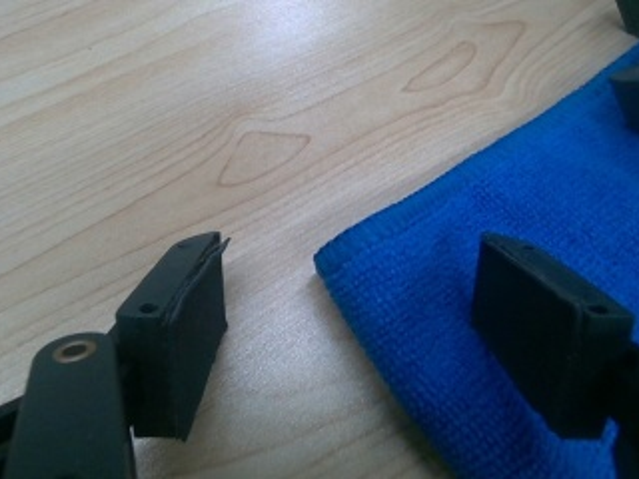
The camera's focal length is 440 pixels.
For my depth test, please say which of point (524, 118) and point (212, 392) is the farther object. point (524, 118)
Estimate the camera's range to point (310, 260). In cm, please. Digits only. 11.5
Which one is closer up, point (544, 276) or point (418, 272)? point (544, 276)
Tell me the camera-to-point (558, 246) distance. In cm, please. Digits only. 10.2
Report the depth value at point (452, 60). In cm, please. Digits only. 15.1
